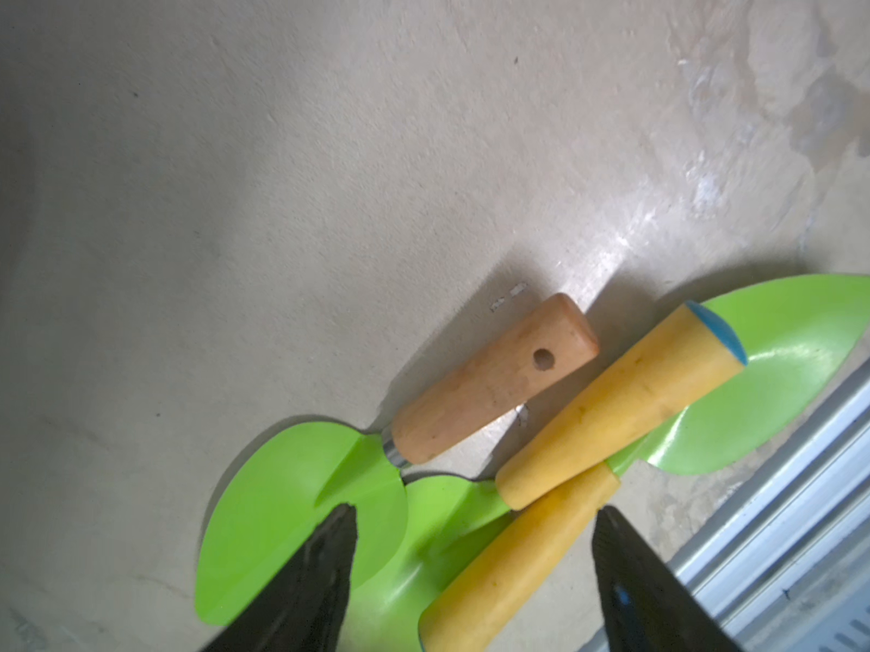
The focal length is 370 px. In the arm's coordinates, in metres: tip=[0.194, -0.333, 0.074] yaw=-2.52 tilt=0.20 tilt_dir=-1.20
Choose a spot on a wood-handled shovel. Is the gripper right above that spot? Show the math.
Wood-handled shovel: at (494, 384)
Spot straight below the gripper: (477, 433)
Offset right in the image: about 0.006 m
Offset up in the image: about 0.019 m
Image right, in the arm's axes = (cos(yaw), sin(yaw)) = (cos(-2.52), sin(-2.52)) = (-0.813, -0.582)
Image up, in the arm's axes = (-sin(yaw), cos(yaw)) = (0.582, -0.813)
Move = offset right * image right + offset up * image up = 0.006 * (-0.813, -0.582) + 0.019 * (0.582, -0.813) = (0.006, -0.019) m
Target = tip + move = (0.194, -0.333) + (0.006, -0.019) = (0.200, -0.352) m
Length of the move = sqrt(0.006^2 + (-0.019)^2) = 0.01992 m
Lined up (within 0.02 m)? 0.01992 < 0.02, so yes
